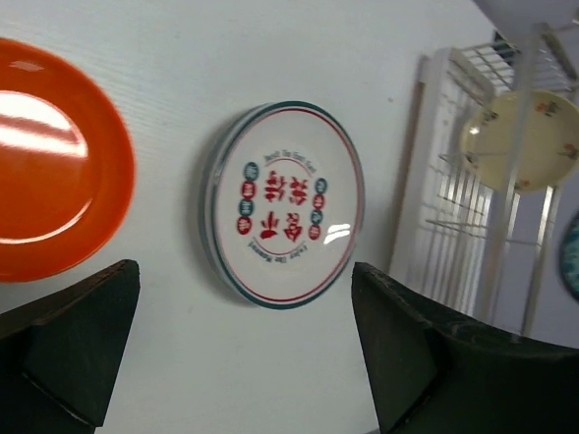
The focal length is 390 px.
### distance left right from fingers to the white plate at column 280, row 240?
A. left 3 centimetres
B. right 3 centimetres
B

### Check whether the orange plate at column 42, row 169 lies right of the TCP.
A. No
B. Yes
A

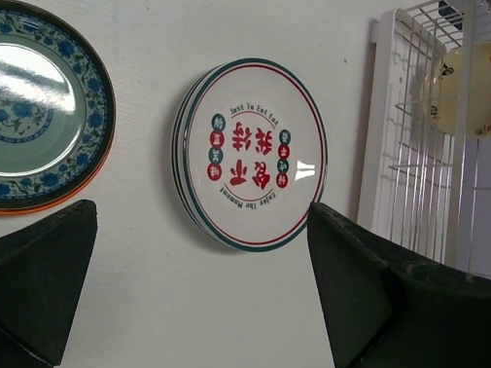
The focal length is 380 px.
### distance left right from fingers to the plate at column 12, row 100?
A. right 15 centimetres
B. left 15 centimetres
B

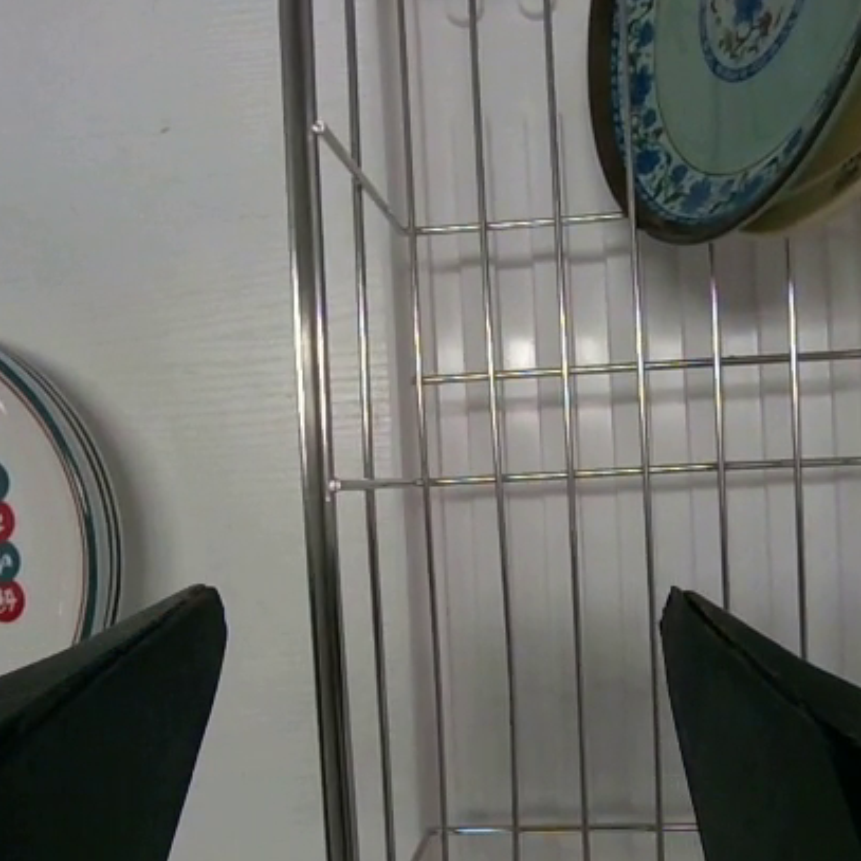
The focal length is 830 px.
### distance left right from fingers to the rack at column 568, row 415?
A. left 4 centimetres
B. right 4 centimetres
B

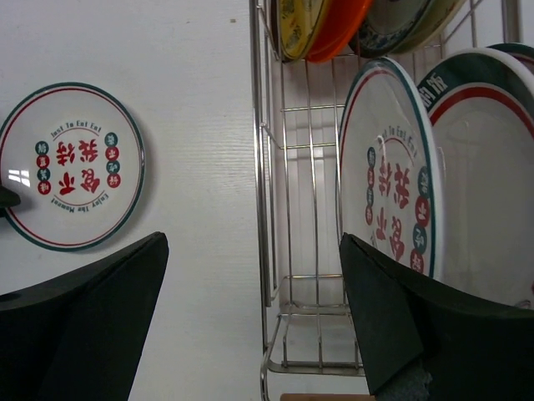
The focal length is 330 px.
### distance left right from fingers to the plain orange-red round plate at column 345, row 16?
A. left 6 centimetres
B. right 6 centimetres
B

